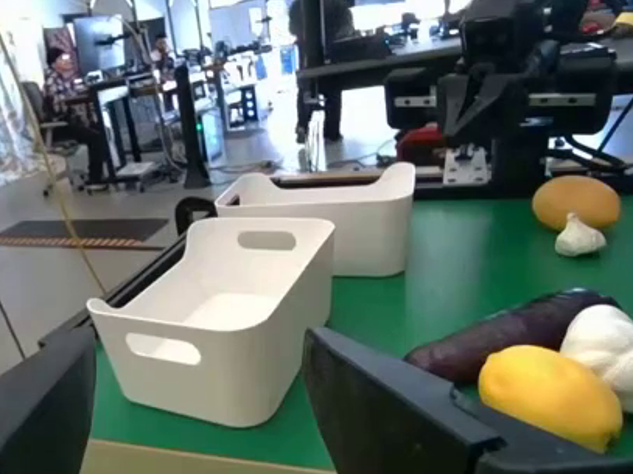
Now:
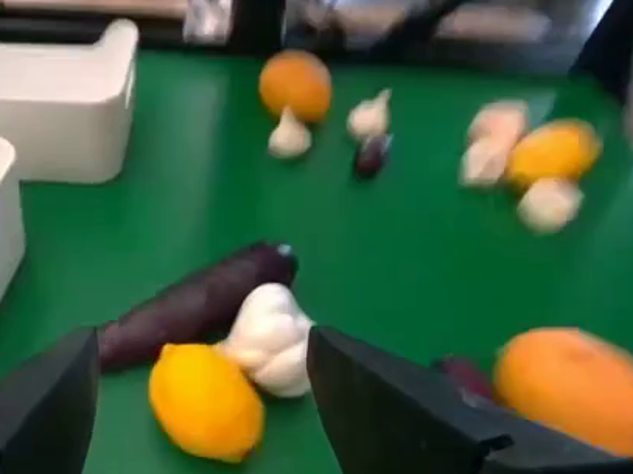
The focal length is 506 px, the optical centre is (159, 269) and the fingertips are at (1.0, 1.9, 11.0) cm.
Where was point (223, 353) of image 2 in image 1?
[561, 356]
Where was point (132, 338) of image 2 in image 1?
[453, 355]
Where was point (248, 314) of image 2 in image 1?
[581, 324]
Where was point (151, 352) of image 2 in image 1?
[474, 372]
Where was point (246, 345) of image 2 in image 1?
[586, 348]
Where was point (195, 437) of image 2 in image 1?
[545, 410]
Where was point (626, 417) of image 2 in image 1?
out of view
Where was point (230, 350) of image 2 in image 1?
[568, 356]
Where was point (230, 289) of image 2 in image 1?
[550, 319]
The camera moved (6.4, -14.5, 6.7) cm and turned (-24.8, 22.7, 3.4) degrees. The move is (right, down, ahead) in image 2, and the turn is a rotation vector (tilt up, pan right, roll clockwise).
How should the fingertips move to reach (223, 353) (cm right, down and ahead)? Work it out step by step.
Same point in image 1: (561, 356)
Lens distortion: small
Without the rotation = (561, 356) rotated by (24.8, -22.7, -3.4) degrees = (304, 120)
Parallax in y = 120 - 353 = -233 px
Pixels from centre = 120 - 269 = -149 px
Depth = (focal length * move down - pixels from centre * move ahead) / parallax = (506 * (-14.5) - (-149) * 6.7) / (-233) = (-7337 - (-998.3)) / (-233) = -6338.7 / (-233) = 27.2 cm
Right of the camera = (x - centre x) * depth / focal length = (223 - 159) * 27.2 / 506 = 3.4 cm
Down from the camera = (y - centre y) * depth / focal length = (353 - 269) * 27.2 / 506 = 4.5 cm
Offset = (right, down, depth) - fingertips = (3.4, 4.5, 27.2) - (1.0, 1.9, 11.0) = (2.4, 2.6, 16.2) cm
Would the fingertips close on that exact spot? no
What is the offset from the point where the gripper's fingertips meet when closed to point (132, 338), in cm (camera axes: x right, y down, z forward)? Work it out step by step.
Same point in image 1: (453, 355)
Lens distortion: small
Without the rotation = (453, 355) rotated by (24.8, -22.7, -3.4) degrees = (225, 122)
Parallax in y = 122 - 338 = -216 px
Pixels from centre = 122 - 269 = -147 px
Depth = (focal length * move down - pixels from centre * move ahead) / parallax = (506 * (-14.5) - (-147) * 6.7) / (-216) = (-7337 - (-984.9)) / (-216) = -6352.1 / (-216) = 29.4 cm
Right of the camera = (x - centre x) * depth / focal length = (132 - 159) * 29.4 / 506 = -1.6 cm
Down from the camera = (y - centre y) * depth / focal length = (338 - 269) * 29.4 / 506 = 4.0 cm
Offset = (right, down, depth) - fingertips = (-1.6, 4.0, 29.4) - (1.0, 1.9, 11.0) = (-2.6, 2.1, 18.4) cm
Would the fingertips close on that exact spot? no
